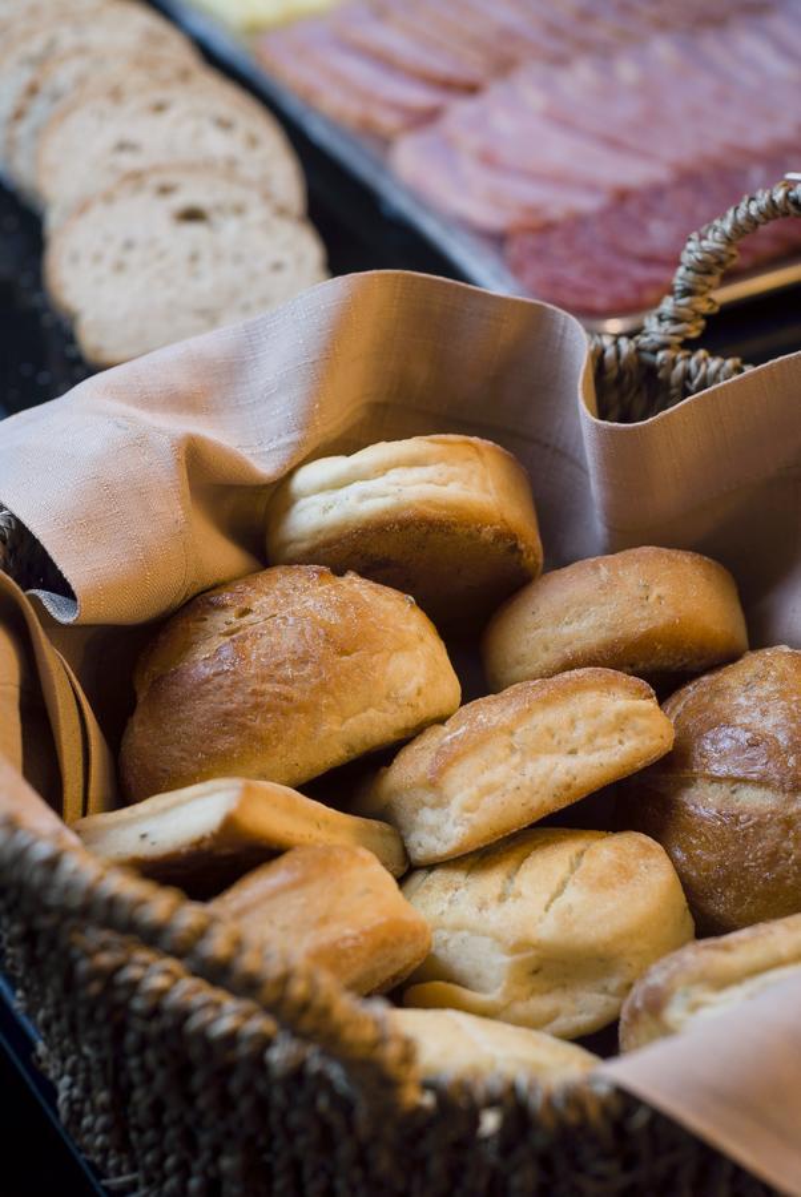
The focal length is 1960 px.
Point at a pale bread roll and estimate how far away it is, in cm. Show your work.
Pixel: (284, 680)
Edges: (129, 722), (438, 640)
Size in the image = √((438 - 129)² + (722 - 640)²) = 320 px
True size ≈ 7.9 cm
Distance from the camera = focal length · true size / size in the image = 1960 · 7.9 / 320 = 48.4 cm
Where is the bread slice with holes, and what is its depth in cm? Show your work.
Pixel: (176, 260)
Edges: (48, 286), (314, 233)
Size in the image = √((314 - 48)² + (286 - 233)²) = 271 px
True size ≈ 10.1 cm
Distance from the camera = focal length · true size / size in the image = 1960 · 10.1 / 271 = 73.0 cm
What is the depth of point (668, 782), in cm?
49.3
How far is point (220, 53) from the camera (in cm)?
87.0
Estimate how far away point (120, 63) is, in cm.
81.0
